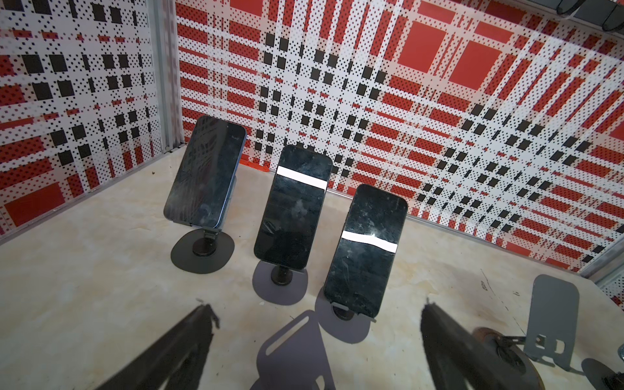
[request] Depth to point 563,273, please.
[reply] 56.4 cm
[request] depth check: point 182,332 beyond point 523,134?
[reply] no
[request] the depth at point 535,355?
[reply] 27.2 cm
